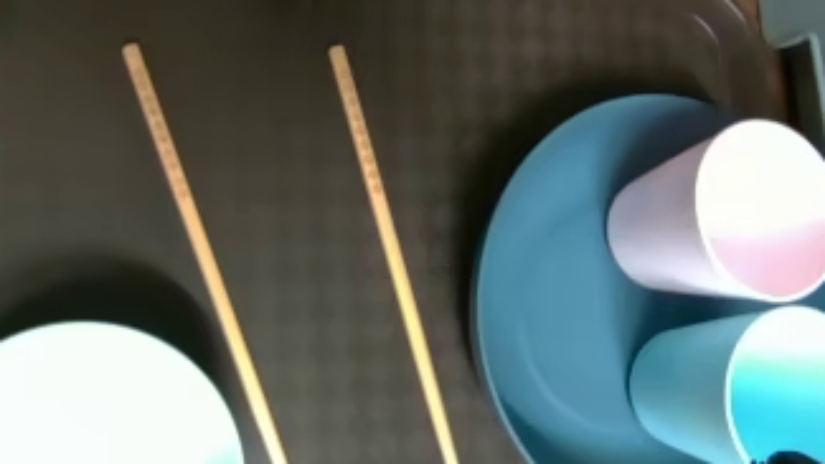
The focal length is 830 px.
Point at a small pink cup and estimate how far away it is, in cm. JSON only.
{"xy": [724, 219], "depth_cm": 36.3}
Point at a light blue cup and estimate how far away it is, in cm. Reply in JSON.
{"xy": [752, 384], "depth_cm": 37.1}
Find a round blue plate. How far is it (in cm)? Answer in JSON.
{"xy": [567, 318], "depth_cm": 40.1}
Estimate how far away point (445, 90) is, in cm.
40.5
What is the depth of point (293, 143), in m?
0.379
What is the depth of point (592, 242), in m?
0.412
